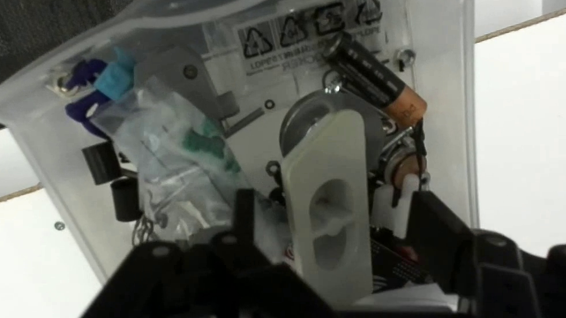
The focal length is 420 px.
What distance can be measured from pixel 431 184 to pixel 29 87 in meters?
0.167

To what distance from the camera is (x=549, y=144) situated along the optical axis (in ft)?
1.149

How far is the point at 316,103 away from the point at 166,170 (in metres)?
0.070

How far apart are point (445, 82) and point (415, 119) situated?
0.067 ft

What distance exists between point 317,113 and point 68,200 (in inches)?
4.05

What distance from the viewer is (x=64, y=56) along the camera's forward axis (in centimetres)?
12.9

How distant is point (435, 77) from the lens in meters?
0.171

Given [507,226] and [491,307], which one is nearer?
[491,307]

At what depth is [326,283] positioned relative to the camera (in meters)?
0.180

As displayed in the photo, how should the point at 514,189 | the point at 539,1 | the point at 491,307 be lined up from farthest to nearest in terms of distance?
1. the point at 539,1
2. the point at 514,189
3. the point at 491,307

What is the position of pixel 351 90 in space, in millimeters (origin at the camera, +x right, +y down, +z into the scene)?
(28, -28, 177)

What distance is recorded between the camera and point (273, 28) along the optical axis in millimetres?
165

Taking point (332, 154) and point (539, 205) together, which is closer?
point (332, 154)

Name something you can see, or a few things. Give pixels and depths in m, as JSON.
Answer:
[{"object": "battery", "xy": [375, 79], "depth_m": 0.172}]

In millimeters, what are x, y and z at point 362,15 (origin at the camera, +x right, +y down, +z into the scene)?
(31, -56, 170)

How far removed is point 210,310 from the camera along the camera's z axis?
116 mm

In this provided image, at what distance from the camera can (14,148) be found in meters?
0.578

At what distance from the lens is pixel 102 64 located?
0.508 ft
